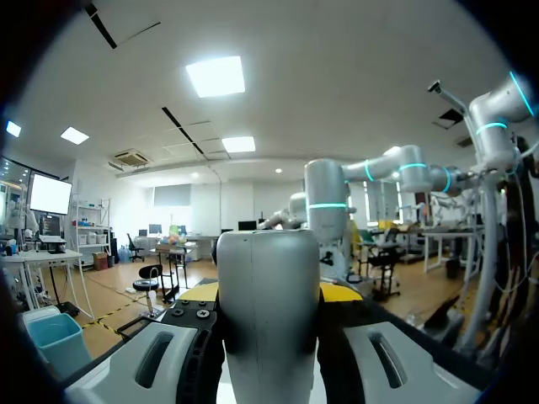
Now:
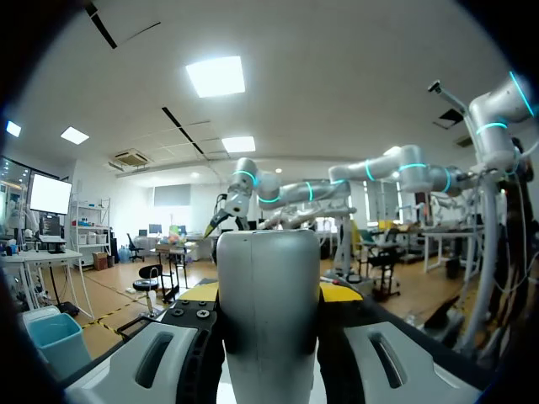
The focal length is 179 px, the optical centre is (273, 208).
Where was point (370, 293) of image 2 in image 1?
[370, 293]
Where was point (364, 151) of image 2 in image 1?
[363, 151]
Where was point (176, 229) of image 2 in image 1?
[176, 229]
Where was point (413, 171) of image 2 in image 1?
[413, 171]
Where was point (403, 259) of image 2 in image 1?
[403, 259]
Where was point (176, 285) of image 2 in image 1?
[176, 285]
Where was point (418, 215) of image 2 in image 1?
[418, 215]
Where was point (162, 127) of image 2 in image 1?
[162, 127]
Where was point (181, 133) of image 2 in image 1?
[181, 133]
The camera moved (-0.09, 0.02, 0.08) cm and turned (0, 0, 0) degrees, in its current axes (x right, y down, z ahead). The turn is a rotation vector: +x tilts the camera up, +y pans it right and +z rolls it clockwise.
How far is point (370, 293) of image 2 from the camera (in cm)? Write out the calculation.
Same point in image 1: (370, 293)
Lens distortion: too large to triangulate
Depth: about 185.0 cm
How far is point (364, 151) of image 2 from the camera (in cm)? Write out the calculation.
Same point in image 1: (363, 151)
Lens distortion: too large to triangulate
Depth: about 371.7 cm
